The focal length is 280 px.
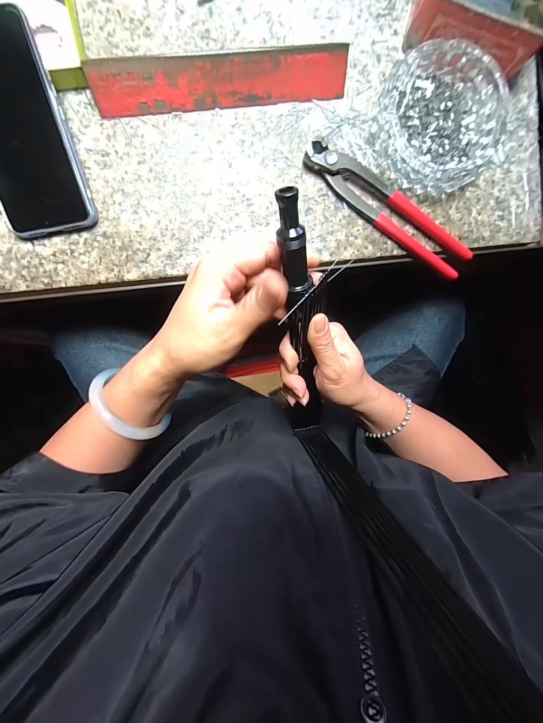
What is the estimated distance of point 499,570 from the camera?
185mm

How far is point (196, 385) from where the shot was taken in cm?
45.8

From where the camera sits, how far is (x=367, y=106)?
27.8 centimetres

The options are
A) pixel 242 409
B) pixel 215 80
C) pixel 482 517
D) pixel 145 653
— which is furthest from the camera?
pixel 242 409

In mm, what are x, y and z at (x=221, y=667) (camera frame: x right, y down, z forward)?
(-25, 155, 139)

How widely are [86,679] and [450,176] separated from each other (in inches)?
17.34

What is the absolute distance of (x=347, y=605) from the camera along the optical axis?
153 mm

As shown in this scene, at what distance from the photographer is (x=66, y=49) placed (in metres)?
0.230

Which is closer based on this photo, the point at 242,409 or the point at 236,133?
the point at 236,133

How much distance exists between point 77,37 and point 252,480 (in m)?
0.405

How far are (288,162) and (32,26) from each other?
232 millimetres

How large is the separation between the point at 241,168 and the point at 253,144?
27 millimetres

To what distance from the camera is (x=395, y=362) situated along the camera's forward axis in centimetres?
43.5

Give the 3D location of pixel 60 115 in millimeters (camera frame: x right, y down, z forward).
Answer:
(-179, -209, 233)

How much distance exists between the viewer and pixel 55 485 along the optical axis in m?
0.223

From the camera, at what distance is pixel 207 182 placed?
0.270 meters

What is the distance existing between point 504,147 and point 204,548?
469 millimetres

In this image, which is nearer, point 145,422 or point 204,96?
point 145,422

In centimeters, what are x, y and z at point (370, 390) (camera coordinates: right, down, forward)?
(9.5, 2.8, 26.5)

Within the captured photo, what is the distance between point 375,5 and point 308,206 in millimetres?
202

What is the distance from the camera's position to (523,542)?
19.4 centimetres

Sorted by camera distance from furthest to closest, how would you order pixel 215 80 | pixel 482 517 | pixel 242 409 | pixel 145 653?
pixel 242 409, pixel 215 80, pixel 482 517, pixel 145 653

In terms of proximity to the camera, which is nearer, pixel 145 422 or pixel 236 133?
pixel 145 422
